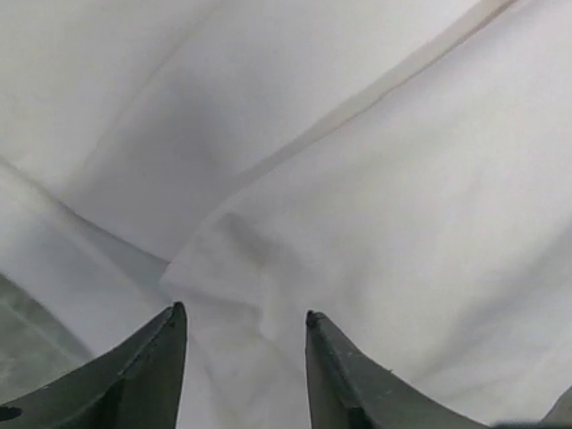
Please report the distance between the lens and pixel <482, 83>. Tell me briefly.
The camera depth at pixel <482, 83> is 204 millimetres.
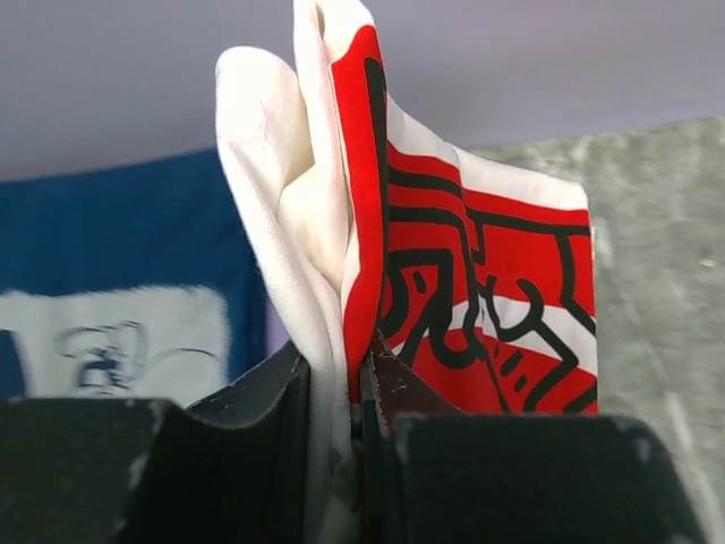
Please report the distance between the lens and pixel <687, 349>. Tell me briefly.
The camera depth at pixel <687, 349> is 257 millimetres.
